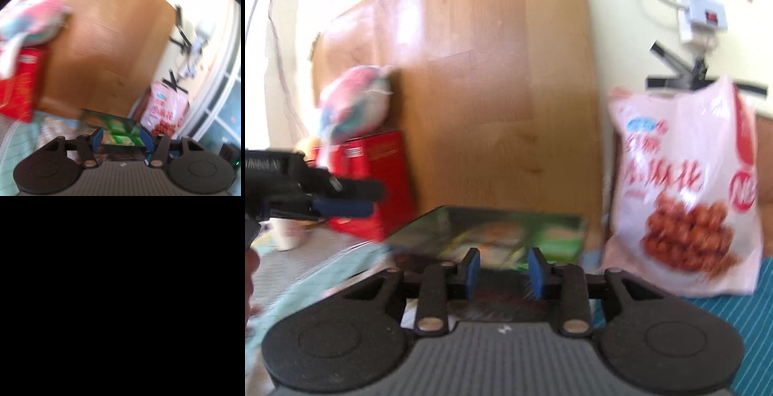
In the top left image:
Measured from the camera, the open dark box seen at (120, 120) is 350mm away.
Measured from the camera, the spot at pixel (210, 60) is 497mm away.
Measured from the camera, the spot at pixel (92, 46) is 283mm away.
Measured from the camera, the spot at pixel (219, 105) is 457mm away.
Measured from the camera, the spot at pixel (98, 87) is 361mm away.
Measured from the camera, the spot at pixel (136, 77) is 378mm away.
